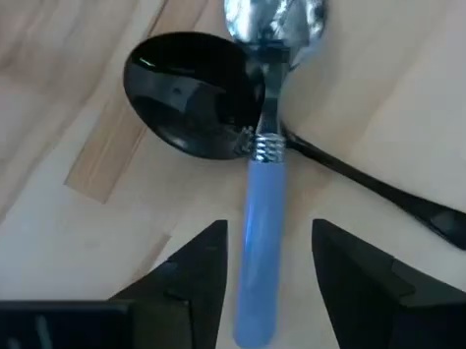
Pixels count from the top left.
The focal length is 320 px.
If the aim is to nudge the silver spoon at pixel x=275, y=28 so it ends up further from the black spoon at pixel x=193, y=77, should the gripper contact the silver spoon at pixel x=275, y=28 on its right or left side from the camera's perspective?
A: left
B: right

A

If y grows downward from the top of the photo, does the lavender handle have a smaller y than the black spoon at pixel x=193, y=77?
A: yes
B: no

B

If I put my fingers on the left side of the black spoon at pixel x=193, y=77, from the camera's view, are they between the black spoon at pixel x=193, y=77 and the silver spoon at pixel x=275, y=28?
A: yes
B: no

B

